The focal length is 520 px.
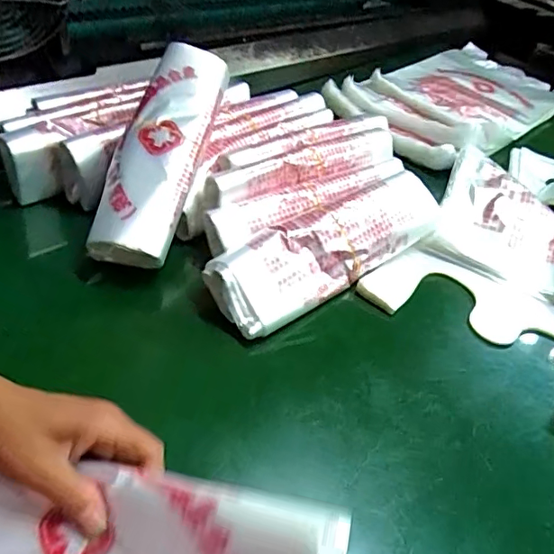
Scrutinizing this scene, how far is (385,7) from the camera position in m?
1.123

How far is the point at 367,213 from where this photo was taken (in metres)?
0.613

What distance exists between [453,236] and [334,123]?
0.233 metres

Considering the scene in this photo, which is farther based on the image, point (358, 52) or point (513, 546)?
point (358, 52)

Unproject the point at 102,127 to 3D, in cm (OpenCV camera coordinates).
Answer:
(-21.2, -18.2, 64.2)

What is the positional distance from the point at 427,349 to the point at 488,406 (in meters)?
0.082

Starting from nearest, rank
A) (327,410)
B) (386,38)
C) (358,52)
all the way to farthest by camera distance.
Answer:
(327,410), (358,52), (386,38)

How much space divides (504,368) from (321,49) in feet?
2.335

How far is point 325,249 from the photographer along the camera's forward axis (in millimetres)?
592

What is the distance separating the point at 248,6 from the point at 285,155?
398mm

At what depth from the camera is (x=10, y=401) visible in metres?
0.341

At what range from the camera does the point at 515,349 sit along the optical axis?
0.565 m

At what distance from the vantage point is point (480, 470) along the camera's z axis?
1.501 feet

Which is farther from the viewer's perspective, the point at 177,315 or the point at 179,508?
the point at 177,315

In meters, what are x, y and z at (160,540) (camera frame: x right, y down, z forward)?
(-0.063, 0.143, 0.298)

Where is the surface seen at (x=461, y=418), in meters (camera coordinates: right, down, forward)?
(0.176, 0.134, 0.497)

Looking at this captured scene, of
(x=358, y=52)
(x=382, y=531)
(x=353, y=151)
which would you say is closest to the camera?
(x=382, y=531)

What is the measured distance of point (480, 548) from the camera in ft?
1.344

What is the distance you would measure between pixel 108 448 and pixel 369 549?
0.688 feet

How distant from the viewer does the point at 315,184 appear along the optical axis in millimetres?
658

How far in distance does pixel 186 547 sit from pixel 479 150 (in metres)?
0.735

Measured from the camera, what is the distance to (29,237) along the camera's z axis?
25.82 inches

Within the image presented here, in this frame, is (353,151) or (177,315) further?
(353,151)
